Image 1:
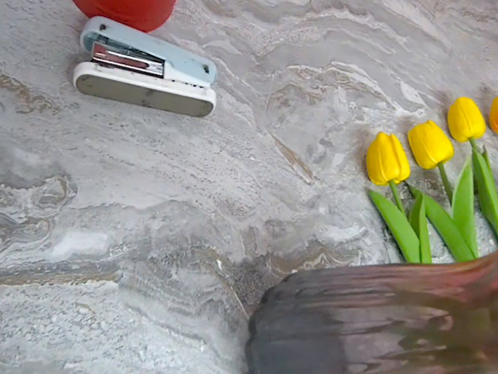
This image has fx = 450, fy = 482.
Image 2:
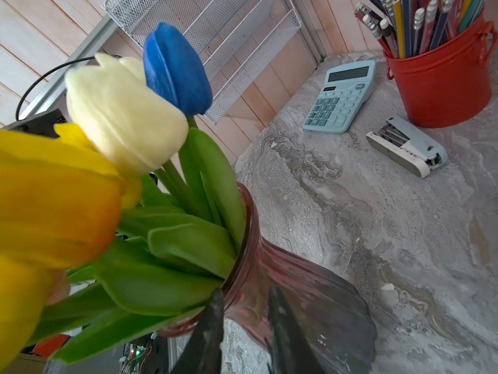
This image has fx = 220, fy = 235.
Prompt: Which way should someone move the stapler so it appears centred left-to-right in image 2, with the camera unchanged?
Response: left

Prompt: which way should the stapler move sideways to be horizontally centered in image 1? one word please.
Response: right

